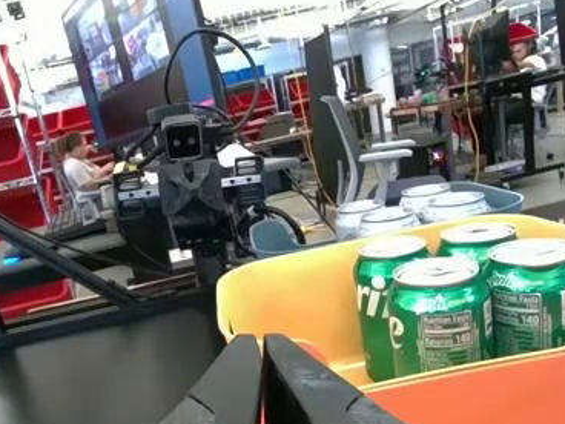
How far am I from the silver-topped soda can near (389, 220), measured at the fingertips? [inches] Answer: 16.9 inches.
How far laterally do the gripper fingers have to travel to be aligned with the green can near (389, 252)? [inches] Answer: Right 5.1 inches.
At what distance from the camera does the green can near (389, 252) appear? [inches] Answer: 15.6 inches.
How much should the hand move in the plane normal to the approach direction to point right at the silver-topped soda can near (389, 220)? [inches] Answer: Right 6.6 inches and down 2.8 inches.
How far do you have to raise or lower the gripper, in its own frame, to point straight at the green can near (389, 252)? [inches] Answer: Down 2.7 inches.
